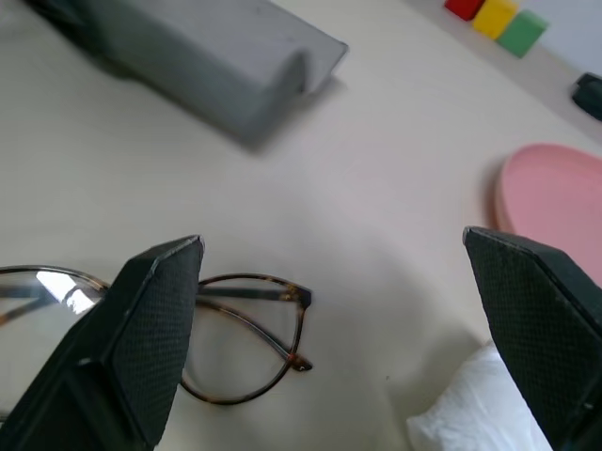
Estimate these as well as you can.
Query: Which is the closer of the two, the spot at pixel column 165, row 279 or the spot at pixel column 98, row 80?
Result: The spot at pixel column 165, row 279.
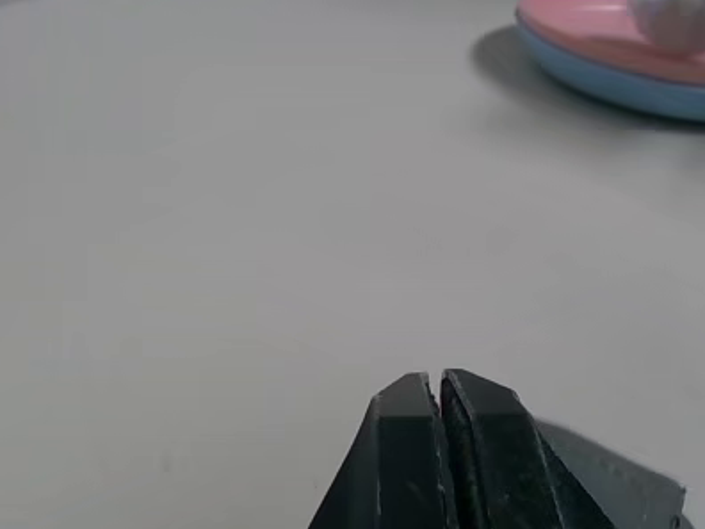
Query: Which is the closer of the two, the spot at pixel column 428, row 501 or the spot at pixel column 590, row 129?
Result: The spot at pixel column 428, row 501.
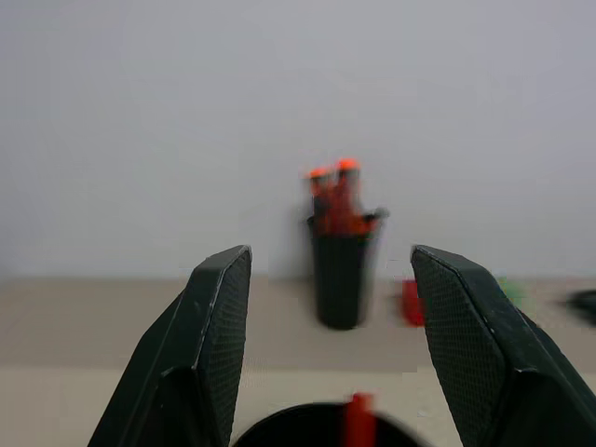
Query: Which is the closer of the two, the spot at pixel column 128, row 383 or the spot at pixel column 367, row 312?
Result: The spot at pixel column 128, row 383.
